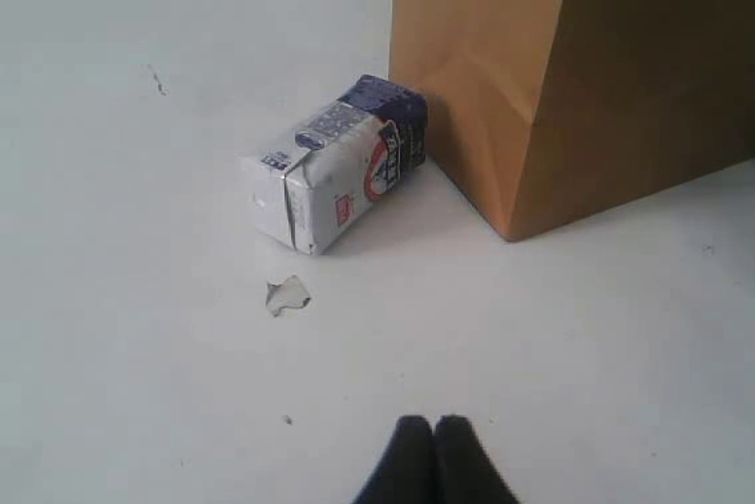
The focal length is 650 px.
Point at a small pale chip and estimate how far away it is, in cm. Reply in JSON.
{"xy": [287, 295], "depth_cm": 30.9}
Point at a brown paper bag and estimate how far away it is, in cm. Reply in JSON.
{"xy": [598, 107], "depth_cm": 30.2}
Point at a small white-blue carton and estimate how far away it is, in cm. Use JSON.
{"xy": [338, 180], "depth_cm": 30.9}
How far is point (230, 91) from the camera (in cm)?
43.8
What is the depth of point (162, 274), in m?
0.313
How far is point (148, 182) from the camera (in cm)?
36.3
